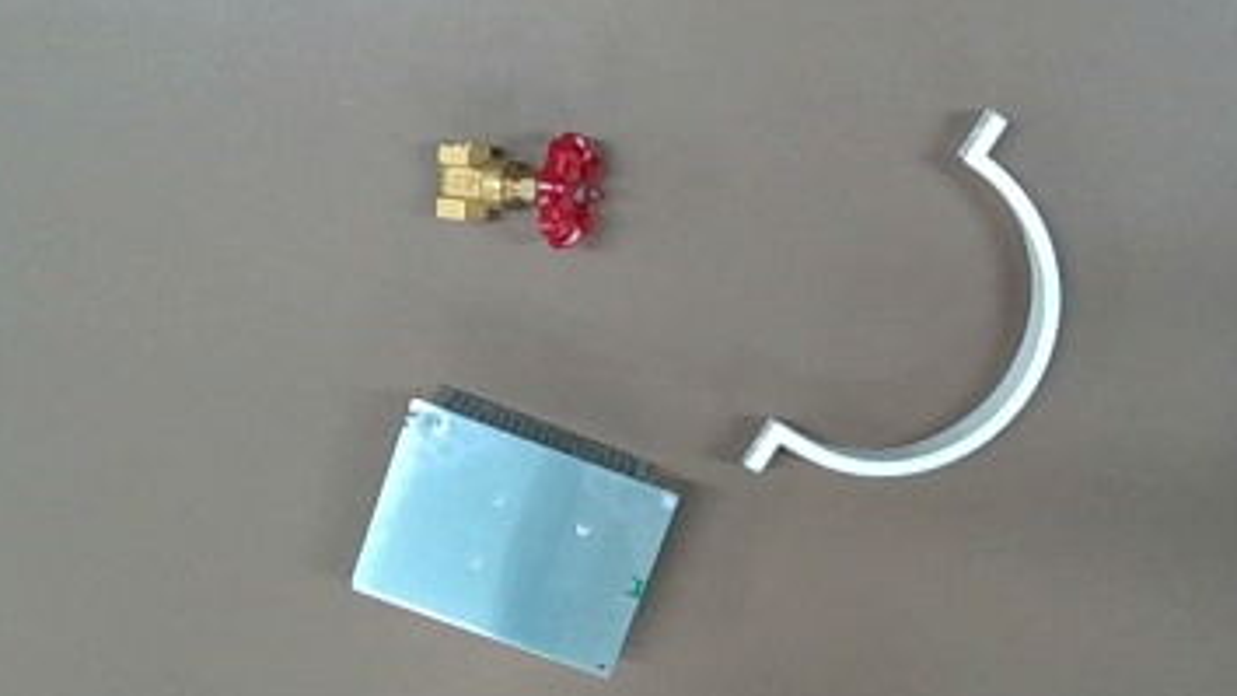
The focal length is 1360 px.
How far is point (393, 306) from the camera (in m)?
0.65
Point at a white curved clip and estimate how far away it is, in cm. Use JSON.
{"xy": [1039, 306], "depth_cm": 62.4}
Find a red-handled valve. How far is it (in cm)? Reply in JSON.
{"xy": [522, 187], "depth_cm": 61.1}
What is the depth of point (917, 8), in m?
0.62
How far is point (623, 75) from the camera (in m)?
0.63
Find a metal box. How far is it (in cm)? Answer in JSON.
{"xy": [515, 536], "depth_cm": 62.8}
